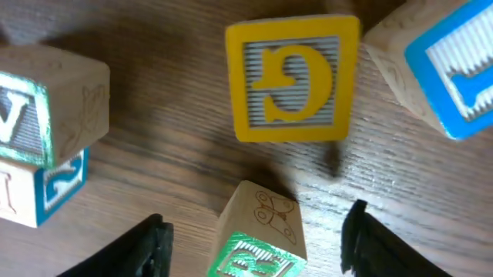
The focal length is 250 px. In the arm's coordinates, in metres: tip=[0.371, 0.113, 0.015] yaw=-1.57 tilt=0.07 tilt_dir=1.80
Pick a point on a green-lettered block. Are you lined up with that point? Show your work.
Green-lettered block: at (258, 238)
Spot straight below the gripper: (243, 229)
Error right in the picture ≈ 0.006 m
Error up in the picture ≈ 0.001 m
Picture right, in the arm's axes = (cos(yaw), sin(yaw)) = (cos(-1.57), sin(-1.57)) = (0.001, -1.000)
Picture up, in the arm's axes = (-sin(yaw), cos(yaw)) = (1.000, 0.001)
Move = error right × picture right + error up × picture up = 0.006 × (0.001, -1.000) + 0.001 × (1.000, 0.001) = (0.001, -0.006) m
Target = tip + move = (0.371, 0.113) + (0.001, -0.006) = (0.372, 0.107) m
Length of the move = √(0.001² + (-0.006)²) = 0.006 m
Lined up (within 0.02 m)? 0.006 < 0.02, so yes
